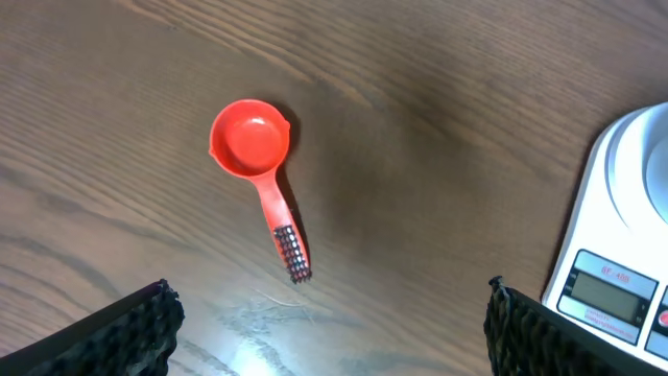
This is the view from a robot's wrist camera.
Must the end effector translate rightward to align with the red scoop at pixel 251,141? No.
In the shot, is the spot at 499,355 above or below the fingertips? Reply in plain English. The spot at 499,355 appears below the fingertips in the shot.
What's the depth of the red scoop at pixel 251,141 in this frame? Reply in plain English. The depth is 29.8 cm.
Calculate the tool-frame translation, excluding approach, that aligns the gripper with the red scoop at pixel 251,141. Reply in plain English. Shift 7.5 cm left and 2.2 cm down.
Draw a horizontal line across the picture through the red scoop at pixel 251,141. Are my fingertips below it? Yes.
